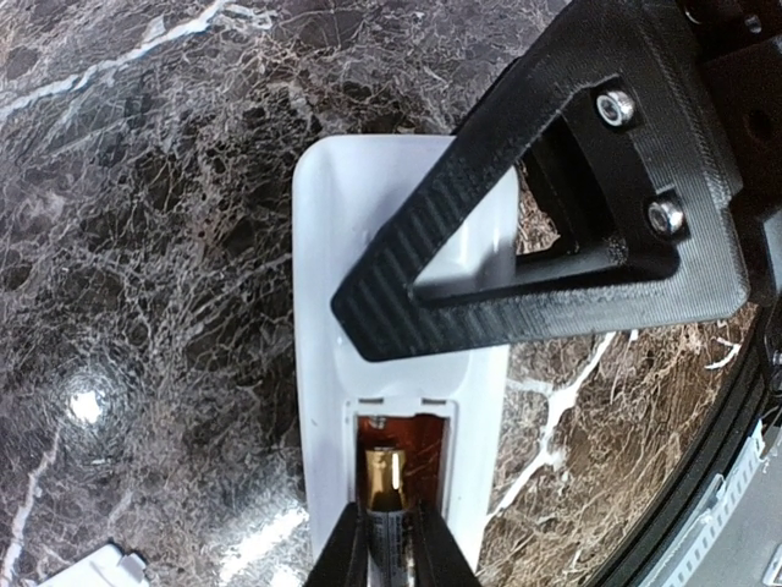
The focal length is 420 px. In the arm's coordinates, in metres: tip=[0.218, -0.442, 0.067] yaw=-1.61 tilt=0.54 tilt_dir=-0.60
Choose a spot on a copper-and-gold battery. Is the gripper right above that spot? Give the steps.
Copper-and-gold battery: pixel (384, 498)
Going straight down, the gripper lands at: (390, 517)
Offset right in the image ≈ -0.003 m
Offset up in the image ≈ 0.009 m
Image right, in the arm's axes = (cos(yaw), sin(yaw)) = (cos(-1.61), sin(-1.61)) = (-0.039, -0.999)
Image up, in the arm's axes = (-sin(yaw), cos(yaw)) = (0.999, -0.039)
Move = offset right × image right + offset up × image up = -0.003 × (-0.039, -0.999) + 0.009 × (0.999, -0.039) = (0.009, 0.003) m
Target = tip + move = (0.218, -0.442) + (0.009, 0.003) = (0.227, -0.439) m
Length of the move = √(0.009² + 0.003²) = 0.009 m
Lined up (within 0.02 m)? 0.009 < 0.02, so yes
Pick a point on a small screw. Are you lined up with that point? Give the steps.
Small screw: pixel (666, 217)
Going straight down, the gripper lands at: (390, 517)
Offset right in the image ≈ 0.035 m
Offset up in the image ≈ 0.065 m
Image right, in the arm's axes = (cos(yaw), sin(yaw)) = (cos(-1.61), sin(-1.61)) = (-0.039, -0.999)
Image up, in the arm's axes = (-sin(yaw), cos(yaw)) = (0.999, -0.039)
Move = offset right × image right + offset up × image up = 0.035 × (-0.039, -0.999) + 0.065 × (0.999, -0.039) = (0.064, -0.038) m
Target = tip + move = (0.218, -0.442) + (0.064, -0.038) = (0.282, -0.480) m
Length of the move = √(0.064² + (-0.038)²) = 0.074 m
Lined up (within 0.02 m)? 0.074 ≥ 0.02, so no
